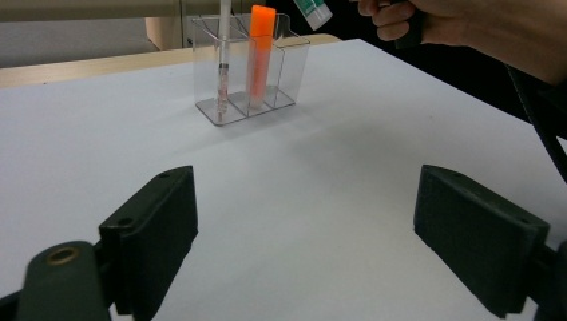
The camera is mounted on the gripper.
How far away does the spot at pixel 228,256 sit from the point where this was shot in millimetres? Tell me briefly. Estimated at 220 mm.
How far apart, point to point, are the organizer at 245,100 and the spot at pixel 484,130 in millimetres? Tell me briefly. The distance is about 371 mm.
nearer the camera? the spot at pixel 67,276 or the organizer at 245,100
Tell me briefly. The nearer one is the spot at pixel 67,276.
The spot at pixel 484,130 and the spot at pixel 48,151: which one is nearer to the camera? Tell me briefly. That would be the spot at pixel 48,151.
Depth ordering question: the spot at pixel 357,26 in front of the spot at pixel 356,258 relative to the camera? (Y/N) N
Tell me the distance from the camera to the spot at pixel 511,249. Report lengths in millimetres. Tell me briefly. Close to 67 mm.
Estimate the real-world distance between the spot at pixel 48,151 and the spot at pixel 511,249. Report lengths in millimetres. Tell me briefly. About 337 mm.
